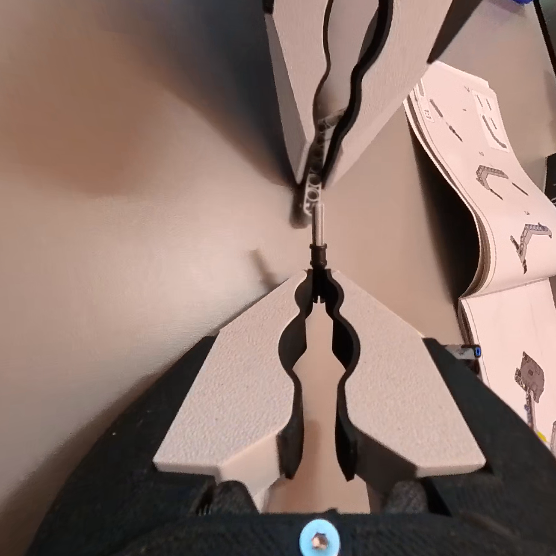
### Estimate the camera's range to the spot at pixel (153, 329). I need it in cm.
12.8

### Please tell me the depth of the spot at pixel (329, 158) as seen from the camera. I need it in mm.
160

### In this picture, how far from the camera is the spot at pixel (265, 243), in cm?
15.8

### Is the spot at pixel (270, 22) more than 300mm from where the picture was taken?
no

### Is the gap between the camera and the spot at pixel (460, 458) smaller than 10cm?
yes

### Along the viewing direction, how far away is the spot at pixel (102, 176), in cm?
13.5

